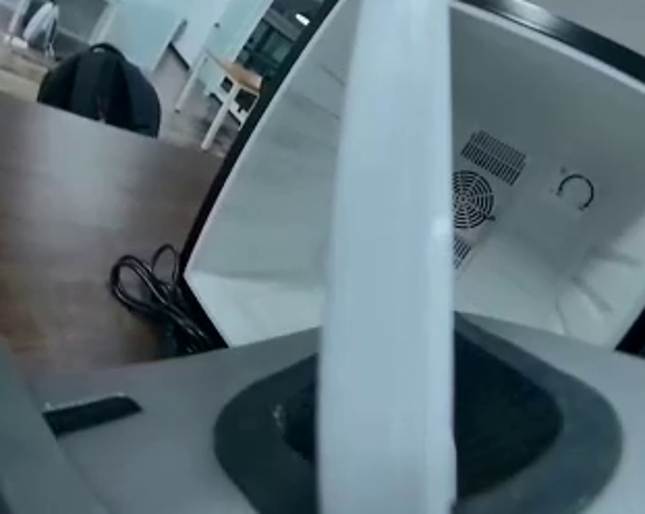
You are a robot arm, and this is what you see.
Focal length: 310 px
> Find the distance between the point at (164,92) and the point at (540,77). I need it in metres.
It's about 4.120 m.
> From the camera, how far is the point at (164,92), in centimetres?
Estimated at 334.6 cm.
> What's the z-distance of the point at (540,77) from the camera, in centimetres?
19.5 cm from the camera.
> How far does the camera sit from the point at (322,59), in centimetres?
Looks like 29.6 cm.
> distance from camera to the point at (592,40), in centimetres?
The depth is 13.1 cm.
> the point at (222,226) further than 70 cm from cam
no
